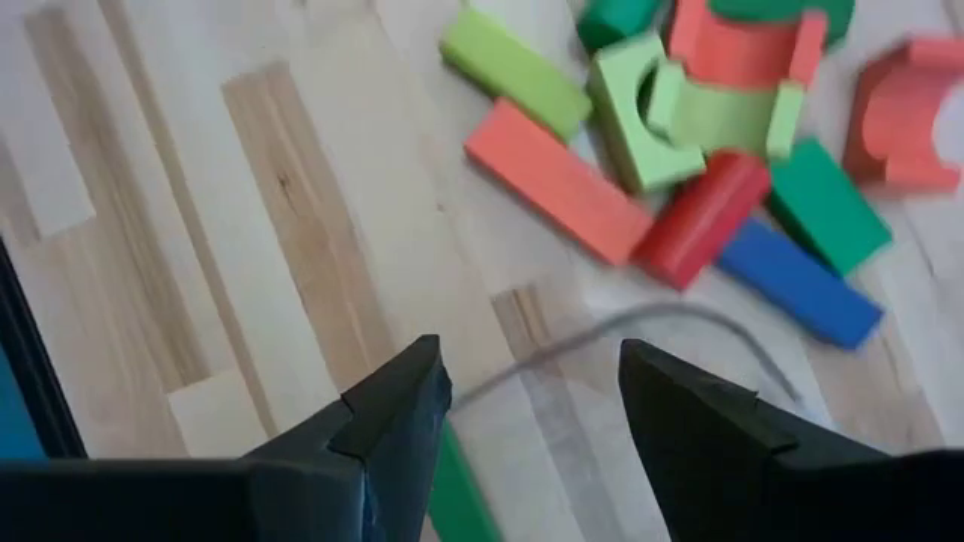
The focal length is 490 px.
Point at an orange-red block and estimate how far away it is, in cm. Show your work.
Pixel: (509, 145)
Endpoints: (482, 123), (636, 244)
Apparent span = √((636 − 482)² + (244 − 123)²) = 196 px
True span ≈ 8.9 cm
Depth = focal length × true span ÷ apparent span = 490 × 8.9 ÷ 196 = 22.2 cm
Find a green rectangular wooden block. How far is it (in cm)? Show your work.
Pixel: (824, 216)
Endpoints: (783, 162), (862, 260)
Apparent span = √((862 − 783)² + (260 − 162)²) = 126 px
True span ≈ 5.6 cm
Depth = focal length × true span ÷ apparent span = 490 × 5.6 ÷ 126 = 21.8 cm
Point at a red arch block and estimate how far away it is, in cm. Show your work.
Pixel: (734, 54)
Endpoints: (671, 39), (821, 53)
Apparent span = √((821 − 671)² + (53 − 39)²) = 151 px
True span ≈ 6.1 cm
Depth = focal length × true span ÷ apparent span = 490 × 6.1 ÷ 151 = 19.8 cm
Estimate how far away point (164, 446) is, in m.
0.255
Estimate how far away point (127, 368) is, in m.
0.255
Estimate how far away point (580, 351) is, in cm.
23.7
